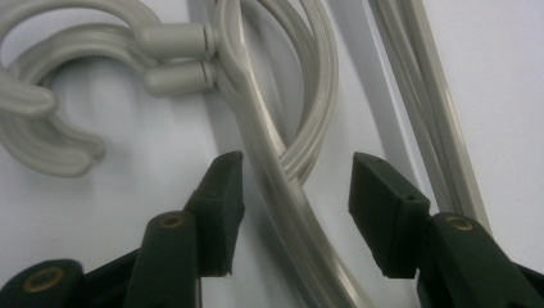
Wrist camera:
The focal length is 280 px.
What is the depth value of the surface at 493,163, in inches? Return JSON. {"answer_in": 7.1}
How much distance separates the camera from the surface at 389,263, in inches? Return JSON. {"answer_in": 3.0}
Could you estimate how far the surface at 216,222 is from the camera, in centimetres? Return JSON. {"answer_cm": 6.9}
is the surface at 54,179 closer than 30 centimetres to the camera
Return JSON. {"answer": true}
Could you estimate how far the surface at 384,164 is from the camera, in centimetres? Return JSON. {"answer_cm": 9.0}
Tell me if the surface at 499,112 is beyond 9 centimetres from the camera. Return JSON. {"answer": true}
